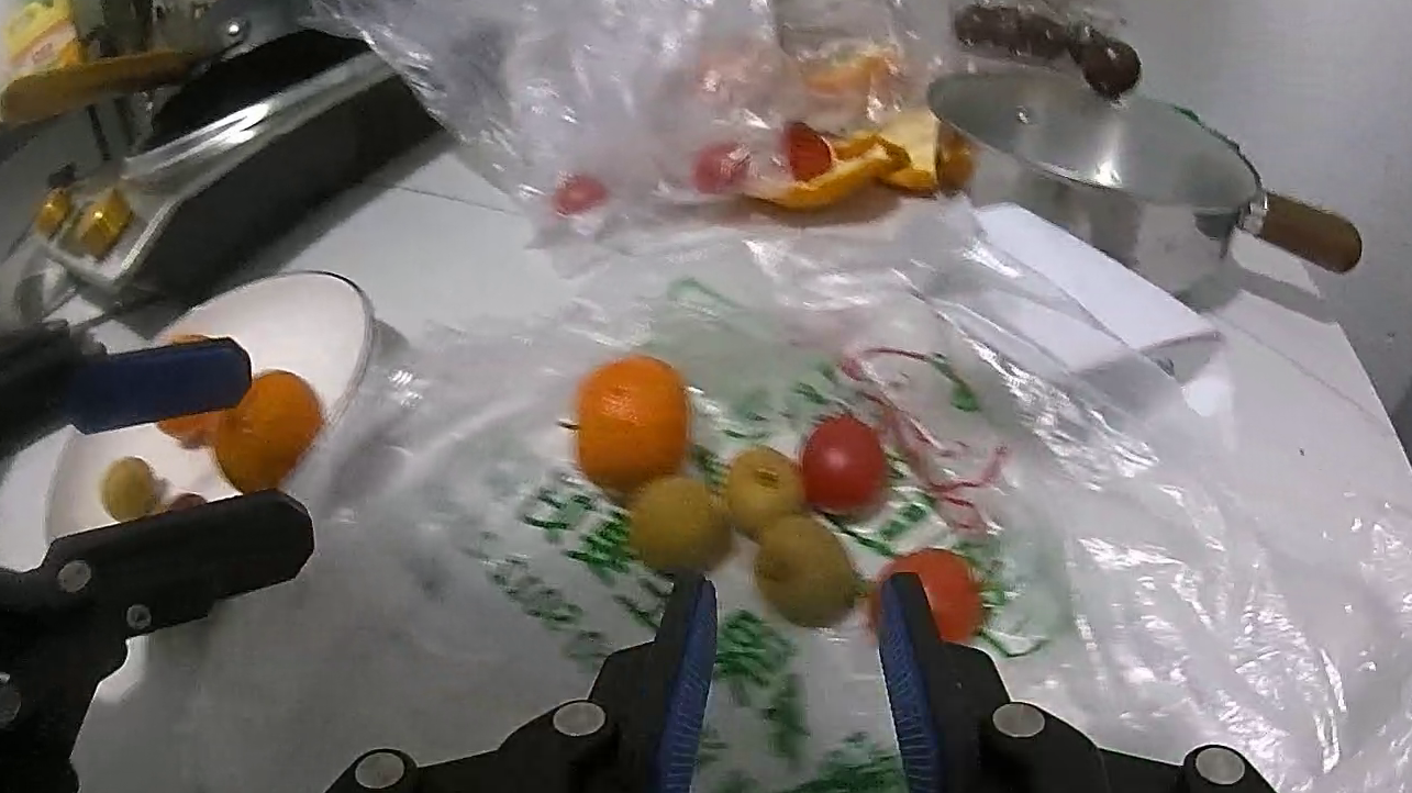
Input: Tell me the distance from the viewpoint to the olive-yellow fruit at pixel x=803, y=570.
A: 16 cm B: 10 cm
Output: A
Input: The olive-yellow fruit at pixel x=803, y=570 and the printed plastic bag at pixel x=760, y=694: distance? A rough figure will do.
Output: 3 cm
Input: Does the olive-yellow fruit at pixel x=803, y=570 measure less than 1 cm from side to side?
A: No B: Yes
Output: A
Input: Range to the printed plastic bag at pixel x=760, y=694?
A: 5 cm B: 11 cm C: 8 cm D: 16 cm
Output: D
